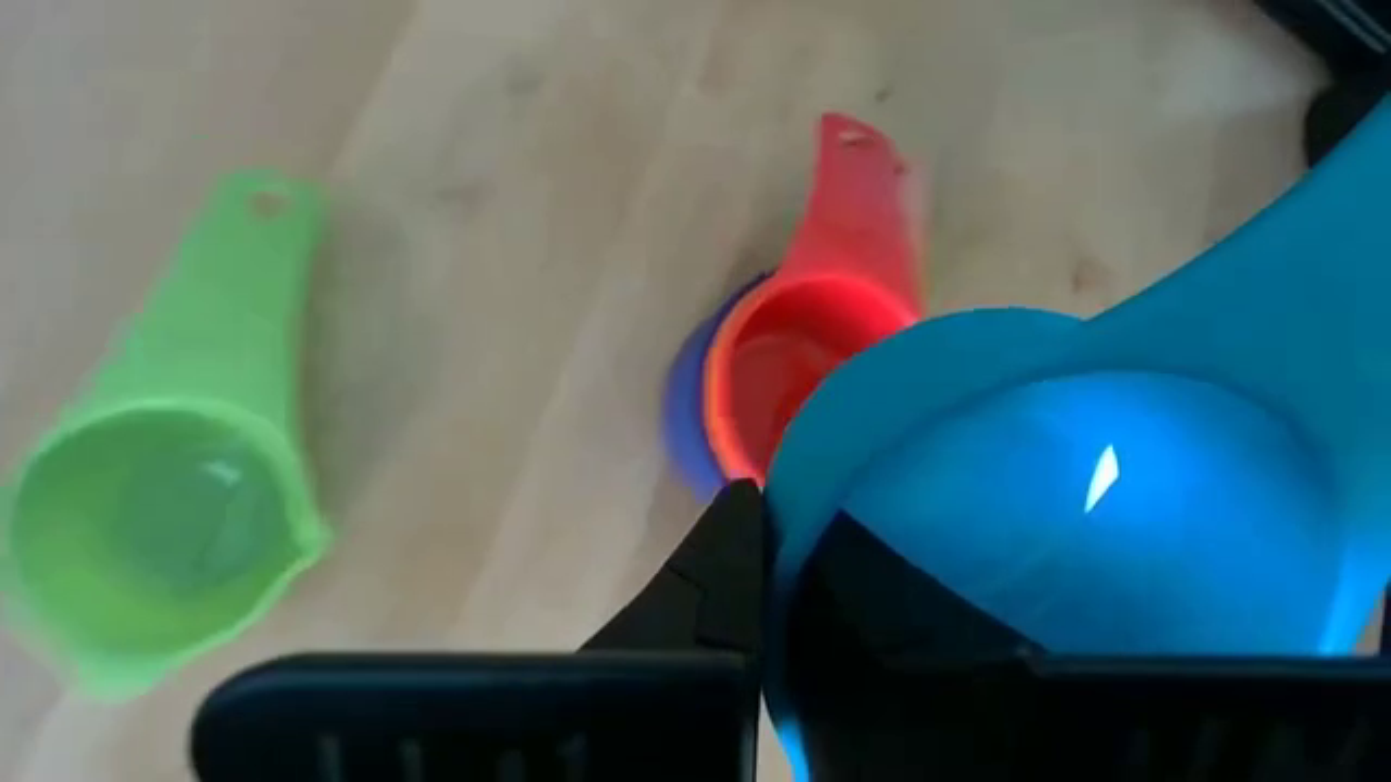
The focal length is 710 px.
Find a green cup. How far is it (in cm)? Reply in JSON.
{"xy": [164, 489], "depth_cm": 20.2}
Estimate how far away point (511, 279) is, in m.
0.245
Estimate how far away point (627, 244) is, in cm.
26.1
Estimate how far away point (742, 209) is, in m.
0.278
